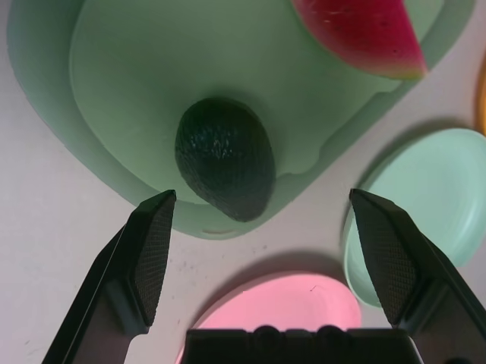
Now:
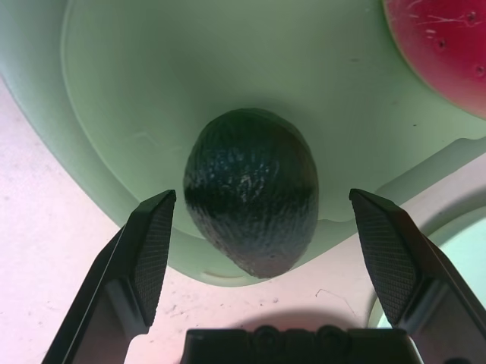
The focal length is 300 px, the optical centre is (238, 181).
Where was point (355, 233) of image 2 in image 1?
[315, 181]
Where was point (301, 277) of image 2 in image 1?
[281, 223]
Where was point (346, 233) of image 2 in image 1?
[307, 183]
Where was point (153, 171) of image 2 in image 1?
[151, 156]
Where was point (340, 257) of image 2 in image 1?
[308, 202]
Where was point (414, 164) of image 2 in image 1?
[348, 118]
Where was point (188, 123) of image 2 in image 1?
[171, 116]
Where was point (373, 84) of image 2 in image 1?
[302, 63]
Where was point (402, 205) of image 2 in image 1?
[346, 152]
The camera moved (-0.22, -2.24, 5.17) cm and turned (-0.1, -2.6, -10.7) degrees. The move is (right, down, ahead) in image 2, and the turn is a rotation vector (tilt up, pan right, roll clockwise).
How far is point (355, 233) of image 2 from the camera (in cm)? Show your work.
Match in image 1: (315, 181)
Lens distortion: small
Without the rotation = (315, 181) rotated by (0.1, 2.6, 10.7) degrees = (328, 196)
Shift in y = 196 - 233 = -37 px
Pixels from centre = 196 - 181 = 15 px
Depth = (focal length * move down - pixels from centre * move ahead) / shift = (300 * (-2.24) - 15 * 5.17) / (-37) = (-672 - 77.55) / (-37) = -749.55 / (-37) = 20.3 cm
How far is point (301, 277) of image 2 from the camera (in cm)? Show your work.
Match in image 1: (281, 223)
Lens distortion: small
Without the rotation = (281, 223) rotated by (0.1, 2.6, 10.7) degrees = (286, 231)
Shift in y = 231 - 277 = -46 px
Pixels from centre = 231 - 181 = 50 px
Depth = (focal length * move down - pixels from centre * move ahead) / shift = (300 * (-2.24) - 50 * 5.17) / (-46) = (-672 - 258.5) / (-46) = -930.5 / (-46) = 20.2 cm
